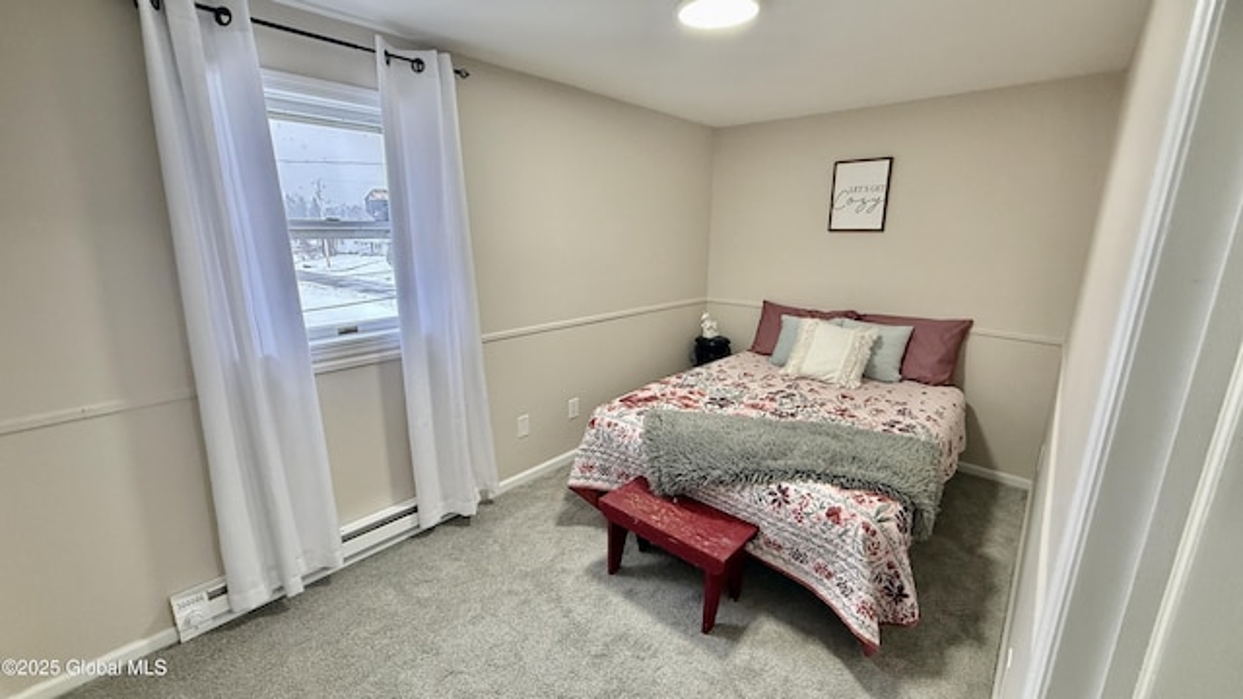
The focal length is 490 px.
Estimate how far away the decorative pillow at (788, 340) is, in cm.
329.3
